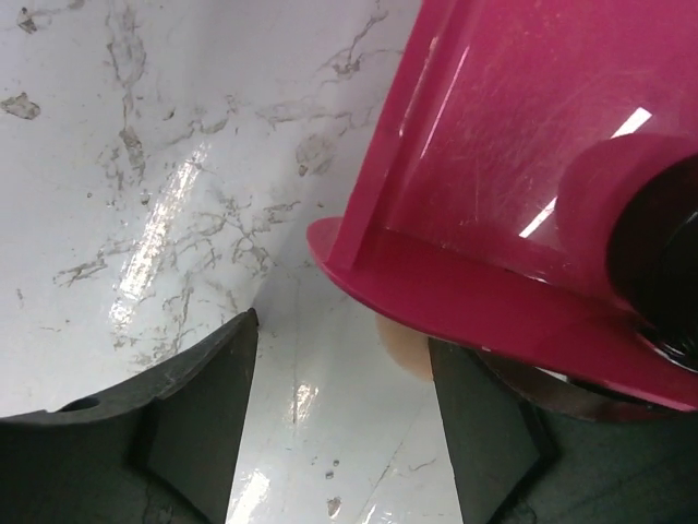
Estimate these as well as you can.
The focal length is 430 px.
Query: Estimate the distance between the camera and the peach disc at 400,345. Measure in metres. Roughly is fine.
Result: 0.15 m
Query: As seen in the photo, which lies farther from the camera: the spot at 420,173 or the spot at 188,149?
Result: the spot at 188,149
Query: Can you tell me whether the spot at 146,298 or the spot at 530,241 is closer to the camera?
Result: the spot at 530,241
Query: distance the peach disc at 400,345 and the spot at 73,236
Measure in metres. Roughly is fine.
Result: 0.12 m
Query: Distance of the spot at 217,86 from the lens? Measure in metres. Roughly is fine.
Result: 0.14 m
Query: What is the depth value of the spot at 73,236? Measure in metres. Roughly is fine.
Result: 0.14 m
Query: Between the spot at 346,54 and the spot at 420,173, what's the distance? Measure in metres. Roughly is fine.
Result: 0.06 m
Query: how far away is the spot at 346,54 from the camera in this shot
Measure in metres. Roughly is fine.
Result: 0.14 m
